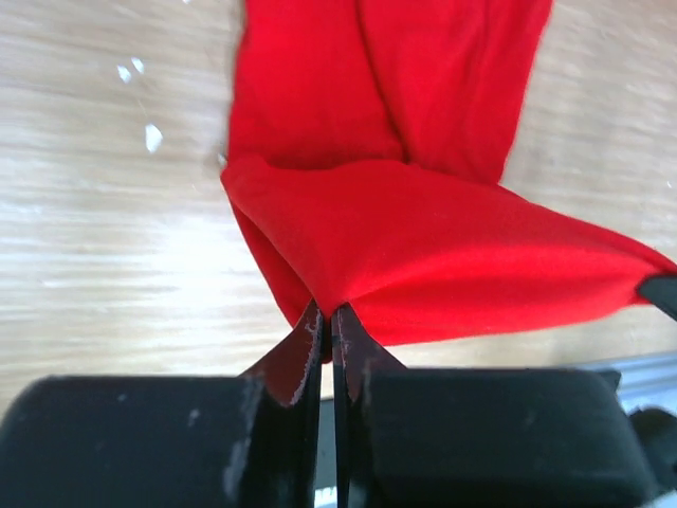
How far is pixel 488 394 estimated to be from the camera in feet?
0.11

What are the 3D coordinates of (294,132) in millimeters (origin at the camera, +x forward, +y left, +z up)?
(310, 33, 92)

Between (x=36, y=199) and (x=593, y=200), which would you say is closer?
(x=36, y=199)

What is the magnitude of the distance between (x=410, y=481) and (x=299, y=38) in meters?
0.31

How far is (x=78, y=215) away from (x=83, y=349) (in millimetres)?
99

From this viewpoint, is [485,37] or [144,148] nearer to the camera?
[144,148]

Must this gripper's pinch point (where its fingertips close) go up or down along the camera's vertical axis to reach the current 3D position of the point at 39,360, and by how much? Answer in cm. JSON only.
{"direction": "down", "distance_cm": 5.5}

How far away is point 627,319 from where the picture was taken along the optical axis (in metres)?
0.55

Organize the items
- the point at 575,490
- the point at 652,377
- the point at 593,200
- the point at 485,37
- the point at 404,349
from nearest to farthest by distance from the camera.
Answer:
the point at 575,490 < the point at 485,37 < the point at 404,349 < the point at 593,200 < the point at 652,377

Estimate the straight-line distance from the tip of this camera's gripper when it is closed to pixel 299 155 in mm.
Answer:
194

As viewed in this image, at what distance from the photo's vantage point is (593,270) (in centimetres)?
23.1

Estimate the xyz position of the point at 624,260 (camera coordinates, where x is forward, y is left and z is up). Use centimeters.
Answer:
(23.7, -16.5, -0.3)

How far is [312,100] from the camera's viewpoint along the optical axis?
30.8 cm

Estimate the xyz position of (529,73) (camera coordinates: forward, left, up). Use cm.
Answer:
(36.5, -16.9, 16.2)

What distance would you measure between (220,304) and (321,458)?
19.5cm

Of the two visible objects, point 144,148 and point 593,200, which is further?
point 593,200

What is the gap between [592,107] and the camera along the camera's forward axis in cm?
42.0

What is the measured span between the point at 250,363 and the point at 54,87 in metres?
0.24

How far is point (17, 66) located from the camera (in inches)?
9.47

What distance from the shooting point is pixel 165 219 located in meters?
0.29

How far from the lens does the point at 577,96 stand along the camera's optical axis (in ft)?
1.34

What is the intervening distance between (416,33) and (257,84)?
0.432 ft

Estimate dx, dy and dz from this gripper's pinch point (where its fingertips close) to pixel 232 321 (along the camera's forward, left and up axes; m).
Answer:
(0.188, 0.084, -0.034)

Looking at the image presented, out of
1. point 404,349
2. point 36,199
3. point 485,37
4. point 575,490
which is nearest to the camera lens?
point 575,490

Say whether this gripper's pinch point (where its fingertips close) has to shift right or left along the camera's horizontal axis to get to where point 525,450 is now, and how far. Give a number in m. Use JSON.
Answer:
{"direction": "right", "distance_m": 0.017}

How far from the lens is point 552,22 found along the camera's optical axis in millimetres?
373

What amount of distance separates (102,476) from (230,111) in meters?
0.29
